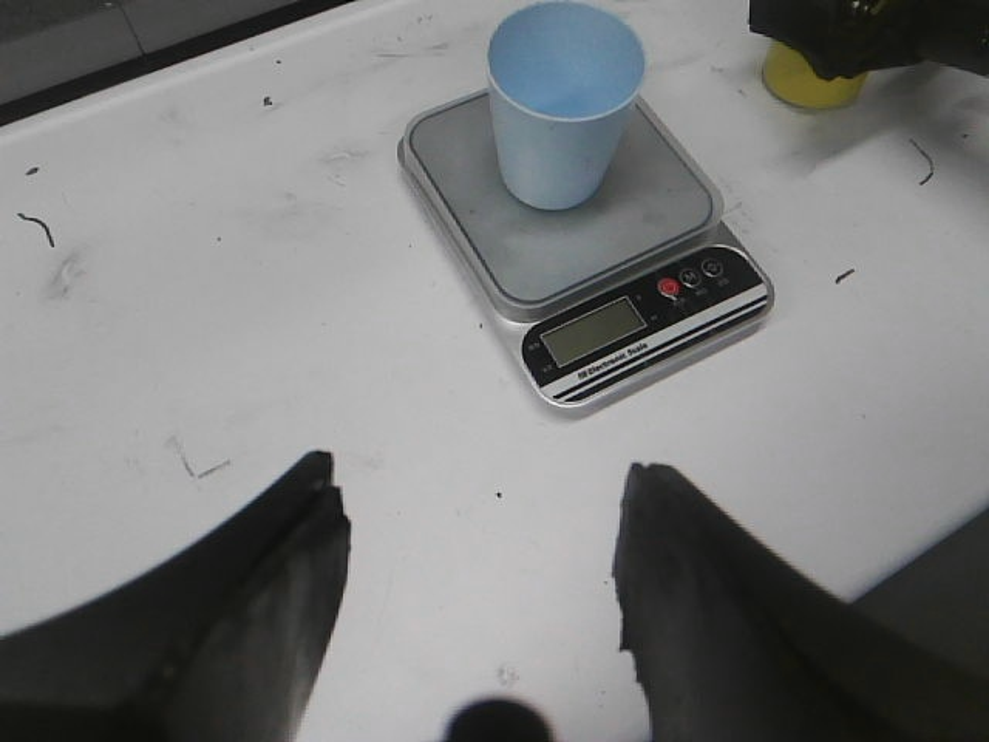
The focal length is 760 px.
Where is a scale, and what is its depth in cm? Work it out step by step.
Pixel: (609, 292)
Edges: (476, 285), (691, 162)
Apparent span = sqrt((691 - 476)**2 + (285 - 162)**2) = 248 px
Actual span ~ 14.4 cm
Depth = focal length * actual span / apparent span = 760 * 14.4 / 248 = 44.1 cm
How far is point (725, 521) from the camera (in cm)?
9.7
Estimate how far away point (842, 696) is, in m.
0.064
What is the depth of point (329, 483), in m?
0.110
